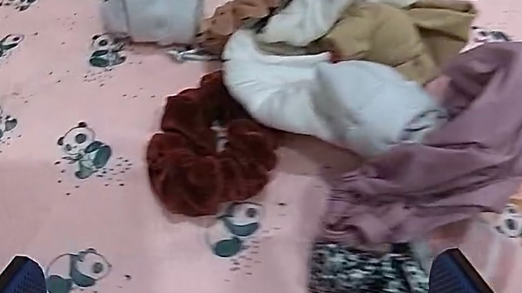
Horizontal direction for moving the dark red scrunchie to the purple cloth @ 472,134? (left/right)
Right.
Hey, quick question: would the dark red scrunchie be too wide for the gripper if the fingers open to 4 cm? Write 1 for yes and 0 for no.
1
